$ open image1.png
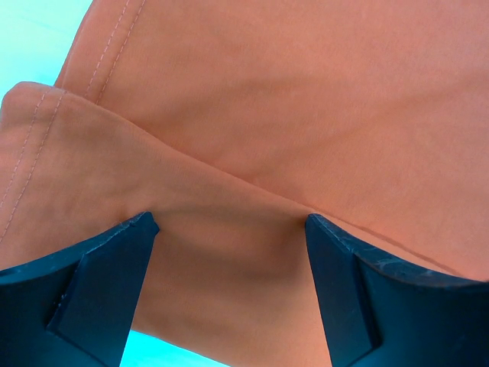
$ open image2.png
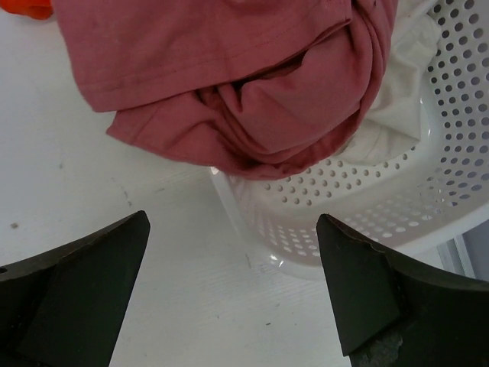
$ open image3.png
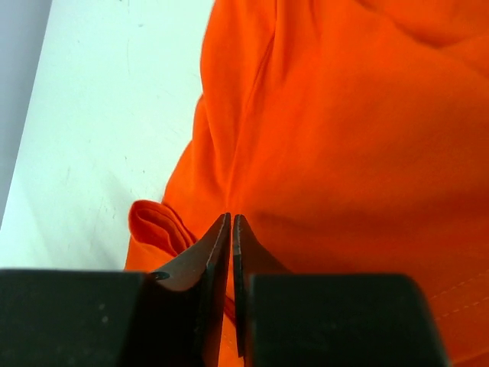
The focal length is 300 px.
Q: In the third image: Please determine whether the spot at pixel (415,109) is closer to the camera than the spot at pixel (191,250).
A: No
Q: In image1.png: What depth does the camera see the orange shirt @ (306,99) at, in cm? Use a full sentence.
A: From the look of it, the orange shirt @ (306,99) is 14.8 centimeters from the camera.
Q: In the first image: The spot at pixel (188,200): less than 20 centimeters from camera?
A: Yes
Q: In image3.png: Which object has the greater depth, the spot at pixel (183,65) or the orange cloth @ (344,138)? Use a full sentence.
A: Checking the spot at pixel (183,65) against the orange cloth @ (344,138), the farther from the camera turns out to be the spot at pixel (183,65).
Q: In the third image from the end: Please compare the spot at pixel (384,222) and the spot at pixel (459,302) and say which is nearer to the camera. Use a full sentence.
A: Between the spot at pixel (384,222) and the spot at pixel (459,302), the one closer to the camera is the spot at pixel (459,302).
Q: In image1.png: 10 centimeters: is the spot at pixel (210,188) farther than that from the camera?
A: Yes
